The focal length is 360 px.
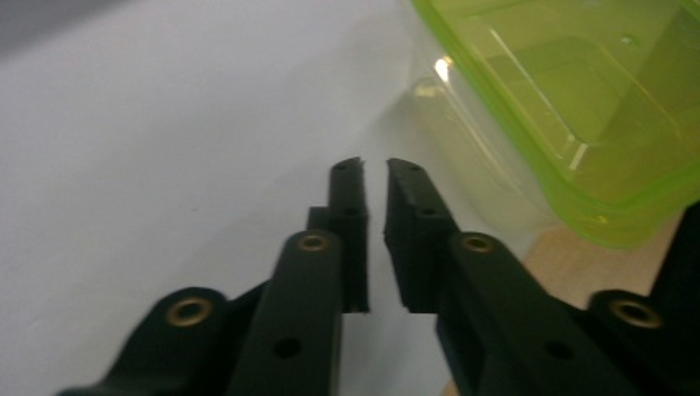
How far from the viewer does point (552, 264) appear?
14.3 centimetres

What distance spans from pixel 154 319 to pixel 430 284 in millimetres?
56

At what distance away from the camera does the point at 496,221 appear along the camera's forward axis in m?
0.147

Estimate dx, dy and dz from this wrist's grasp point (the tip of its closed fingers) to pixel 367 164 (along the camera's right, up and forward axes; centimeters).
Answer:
(-0.3, 1.6, 3.7)

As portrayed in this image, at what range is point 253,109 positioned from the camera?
151 mm

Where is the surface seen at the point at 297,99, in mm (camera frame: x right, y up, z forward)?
(-23, 43, 157)

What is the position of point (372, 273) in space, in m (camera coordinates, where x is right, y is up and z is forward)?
(0.008, -0.027, 0.127)

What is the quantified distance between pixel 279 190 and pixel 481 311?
9.4 cm

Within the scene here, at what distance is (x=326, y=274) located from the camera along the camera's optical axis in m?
0.067

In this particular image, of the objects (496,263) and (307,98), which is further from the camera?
(307,98)

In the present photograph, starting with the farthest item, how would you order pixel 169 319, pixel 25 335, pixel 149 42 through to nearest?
pixel 149 42 > pixel 25 335 > pixel 169 319

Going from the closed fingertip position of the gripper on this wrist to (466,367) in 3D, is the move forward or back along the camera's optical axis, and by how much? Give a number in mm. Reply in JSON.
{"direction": "back", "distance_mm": 43}

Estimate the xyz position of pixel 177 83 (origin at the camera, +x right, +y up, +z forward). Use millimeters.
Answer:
(-73, 49, 151)

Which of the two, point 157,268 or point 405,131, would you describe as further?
point 405,131

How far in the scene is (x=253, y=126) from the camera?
0.485 feet

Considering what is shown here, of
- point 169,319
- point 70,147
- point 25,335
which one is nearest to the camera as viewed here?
point 169,319

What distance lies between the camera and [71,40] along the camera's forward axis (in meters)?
0.152

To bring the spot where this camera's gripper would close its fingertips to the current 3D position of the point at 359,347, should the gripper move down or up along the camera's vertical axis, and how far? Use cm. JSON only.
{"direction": "down", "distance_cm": 4.7}

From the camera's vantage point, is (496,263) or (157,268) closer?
(496,263)

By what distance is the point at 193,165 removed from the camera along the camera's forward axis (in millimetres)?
136

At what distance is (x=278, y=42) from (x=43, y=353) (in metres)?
0.147

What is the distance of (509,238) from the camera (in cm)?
14.4

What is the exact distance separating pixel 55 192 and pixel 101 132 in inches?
1.07

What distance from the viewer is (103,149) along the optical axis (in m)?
0.133

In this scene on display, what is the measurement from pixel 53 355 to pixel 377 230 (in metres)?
0.105

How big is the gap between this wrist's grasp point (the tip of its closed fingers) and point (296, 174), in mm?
45

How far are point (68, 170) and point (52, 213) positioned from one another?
0.055 feet
